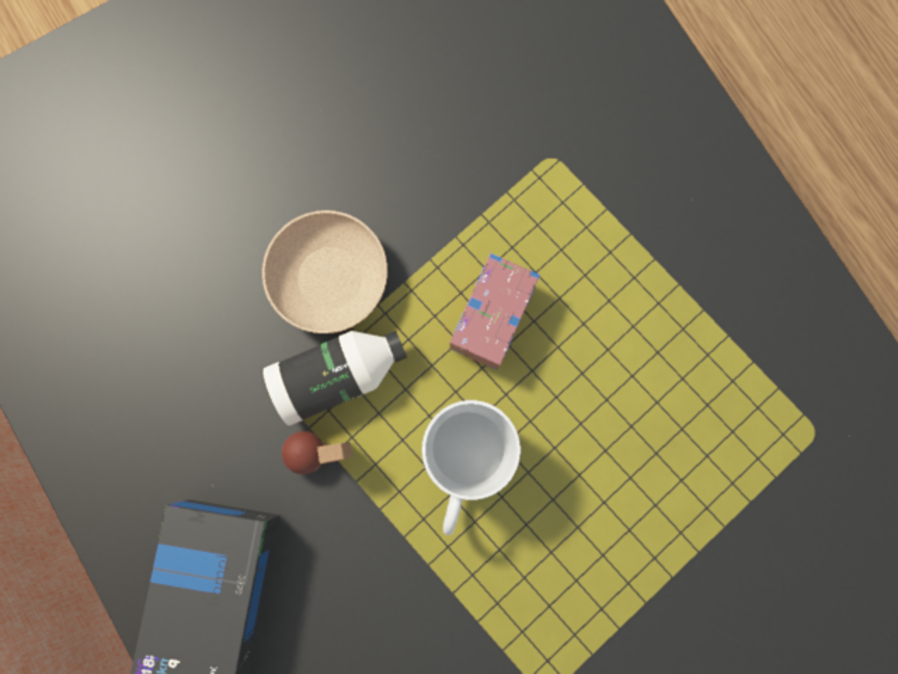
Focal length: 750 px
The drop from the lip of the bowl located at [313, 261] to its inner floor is 3.4 centimeters.
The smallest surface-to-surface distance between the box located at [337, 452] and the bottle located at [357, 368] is 3.3 centimeters.
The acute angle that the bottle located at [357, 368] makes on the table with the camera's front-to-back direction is 66 degrees.
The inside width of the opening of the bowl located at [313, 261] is 12.2 centimeters.
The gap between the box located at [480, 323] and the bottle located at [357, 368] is 4.4 centimeters.
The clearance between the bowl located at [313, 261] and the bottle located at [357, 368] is 0.5 centimeters.
